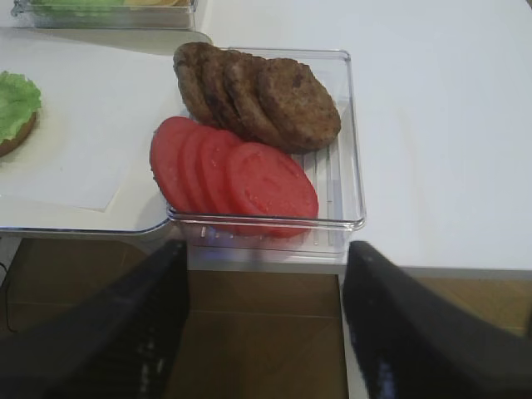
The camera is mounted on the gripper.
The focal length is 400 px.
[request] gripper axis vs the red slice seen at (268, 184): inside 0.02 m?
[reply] No.
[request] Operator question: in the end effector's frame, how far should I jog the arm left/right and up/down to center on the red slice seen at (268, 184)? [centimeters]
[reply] 0.2 cm right and 4.2 cm down.
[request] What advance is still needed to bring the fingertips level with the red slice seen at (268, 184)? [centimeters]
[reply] 17.8 cm.
